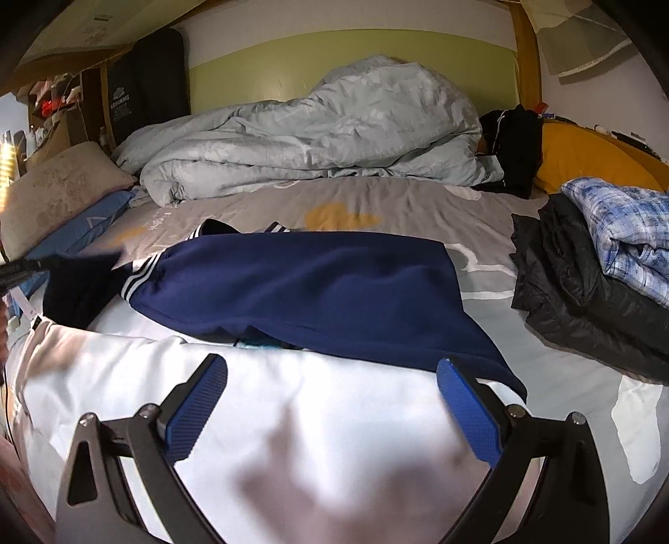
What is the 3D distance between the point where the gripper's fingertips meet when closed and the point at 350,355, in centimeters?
3.0

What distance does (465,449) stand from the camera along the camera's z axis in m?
0.099

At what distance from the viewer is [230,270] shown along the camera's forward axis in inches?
11.32

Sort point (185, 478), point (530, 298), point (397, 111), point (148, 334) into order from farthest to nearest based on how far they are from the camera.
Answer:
1. point (397, 111)
2. point (148, 334)
3. point (530, 298)
4. point (185, 478)

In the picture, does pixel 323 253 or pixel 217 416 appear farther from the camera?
pixel 323 253

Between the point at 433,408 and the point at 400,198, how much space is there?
435 millimetres

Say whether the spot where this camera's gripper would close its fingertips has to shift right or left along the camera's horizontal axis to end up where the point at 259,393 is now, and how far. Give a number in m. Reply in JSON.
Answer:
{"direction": "left", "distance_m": 0.051}

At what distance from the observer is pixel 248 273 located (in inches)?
11.00

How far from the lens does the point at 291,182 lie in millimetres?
617

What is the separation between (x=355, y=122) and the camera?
1.764 feet

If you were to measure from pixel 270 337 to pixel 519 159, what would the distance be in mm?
791

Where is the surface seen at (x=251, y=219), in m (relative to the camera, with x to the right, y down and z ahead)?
(-0.160, -0.125, 0.481)

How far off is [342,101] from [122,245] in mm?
685

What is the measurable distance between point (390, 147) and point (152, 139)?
0.815 m

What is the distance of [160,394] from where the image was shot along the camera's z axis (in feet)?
0.511

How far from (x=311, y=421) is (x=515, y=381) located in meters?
0.121

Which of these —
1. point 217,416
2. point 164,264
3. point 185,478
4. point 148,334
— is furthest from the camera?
point 164,264

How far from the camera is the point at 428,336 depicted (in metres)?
0.160

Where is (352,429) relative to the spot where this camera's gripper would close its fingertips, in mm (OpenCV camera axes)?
(10, 46, -3)

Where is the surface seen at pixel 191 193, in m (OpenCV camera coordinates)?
(-0.412, -0.259, 0.638)

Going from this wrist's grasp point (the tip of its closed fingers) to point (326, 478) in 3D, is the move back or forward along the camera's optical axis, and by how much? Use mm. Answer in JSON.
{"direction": "back", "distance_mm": 19}

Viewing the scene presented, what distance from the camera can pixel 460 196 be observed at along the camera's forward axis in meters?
0.469

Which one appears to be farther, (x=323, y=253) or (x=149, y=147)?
(x=149, y=147)

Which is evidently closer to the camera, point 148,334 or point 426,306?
point 426,306

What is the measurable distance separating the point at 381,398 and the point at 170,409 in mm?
110

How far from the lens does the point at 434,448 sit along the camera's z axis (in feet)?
0.346

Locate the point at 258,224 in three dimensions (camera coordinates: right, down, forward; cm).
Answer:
(-13.5, -10.6, 45.1)
